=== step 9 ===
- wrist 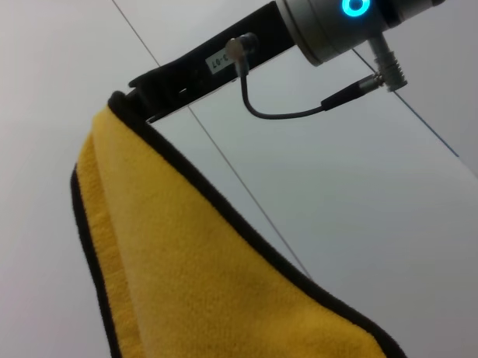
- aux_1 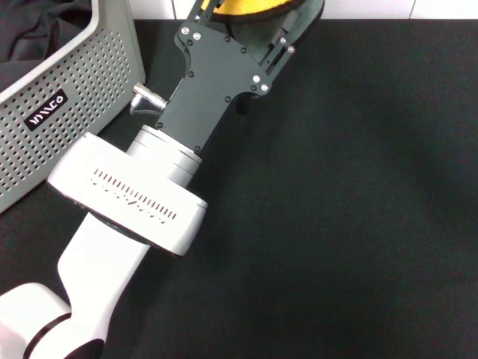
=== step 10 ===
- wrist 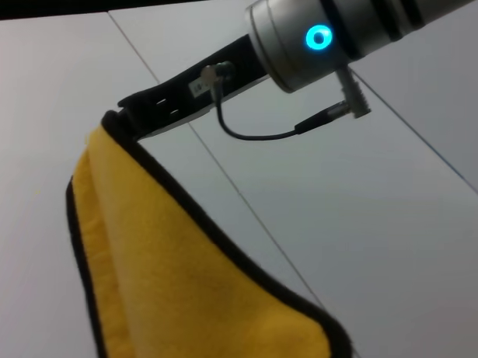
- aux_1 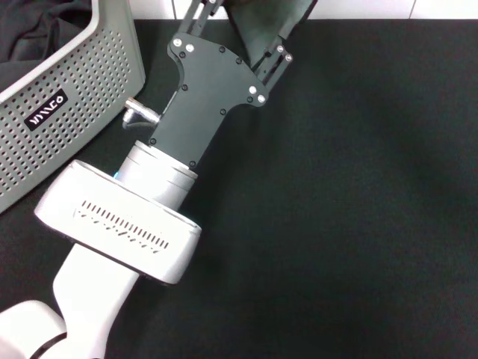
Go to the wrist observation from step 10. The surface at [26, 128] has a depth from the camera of 0.577 m.
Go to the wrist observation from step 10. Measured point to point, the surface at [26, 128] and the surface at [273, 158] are 0.319 m apart.
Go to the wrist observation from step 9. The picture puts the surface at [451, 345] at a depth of 0.535 m.
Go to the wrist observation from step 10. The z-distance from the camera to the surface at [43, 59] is 0.651 m.
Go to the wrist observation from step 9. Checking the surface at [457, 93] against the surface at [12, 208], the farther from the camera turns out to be the surface at [457, 93].
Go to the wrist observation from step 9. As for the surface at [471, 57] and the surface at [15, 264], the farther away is the surface at [471, 57].
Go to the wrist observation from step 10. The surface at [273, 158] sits 0.659 m from the camera.
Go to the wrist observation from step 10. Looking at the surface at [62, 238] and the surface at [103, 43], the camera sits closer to the surface at [62, 238].
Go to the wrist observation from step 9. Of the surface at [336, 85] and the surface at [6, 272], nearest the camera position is the surface at [6, 272].
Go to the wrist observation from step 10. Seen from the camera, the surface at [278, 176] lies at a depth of 0.642 m.
